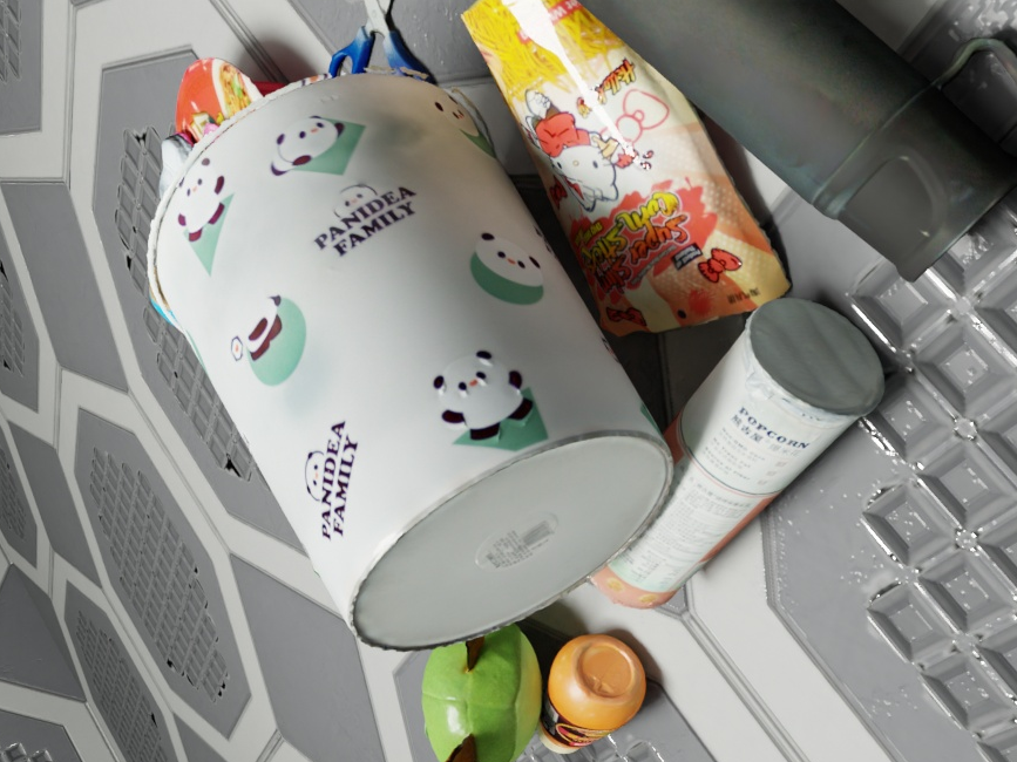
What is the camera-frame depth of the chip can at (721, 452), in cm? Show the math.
Edge pixels: (592, 579), (861, 330)
Physical size across the line of sight ≈ 20.0 cm
Size in the image = √((861 - 592)² + (579 - 330)²) = 367 px
Focal length ≈ 1080 px
Distance = focal length · physical size / size in the image = 1080 · 20.0 / 367 = 58.9 cm
